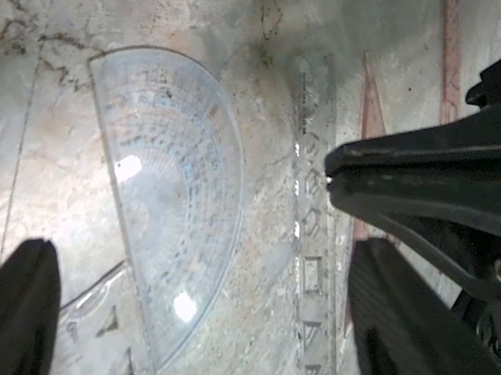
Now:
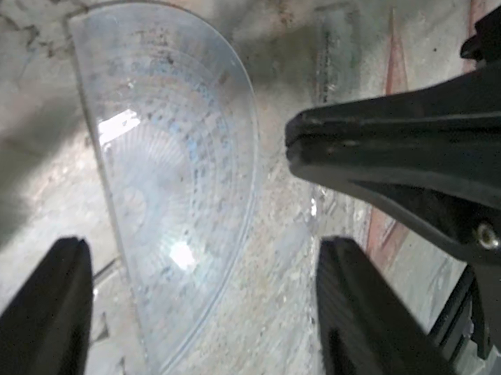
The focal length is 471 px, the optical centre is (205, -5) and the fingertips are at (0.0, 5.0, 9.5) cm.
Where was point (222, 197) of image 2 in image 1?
[213, 213]
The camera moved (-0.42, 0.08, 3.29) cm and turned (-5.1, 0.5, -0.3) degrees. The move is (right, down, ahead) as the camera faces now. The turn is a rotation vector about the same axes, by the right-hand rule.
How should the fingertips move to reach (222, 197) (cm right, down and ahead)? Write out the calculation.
In image 1: (213, 213)
Lens distortion: small, but non-square pixels can throw off triangulation
Estimated depth ≈ 14.9 cm
Right of the camera ≈ 0.6 cm
Down from the camera ≈ 6.0 cm
From the fingertips = (right, down, depth) − fingertips = (0.6, 6.0, 14.9) − (0.0, 5.0, 9.5) = (0.6, 1.0, 5.4) cm
Would the fingertips close on that exact spot? no
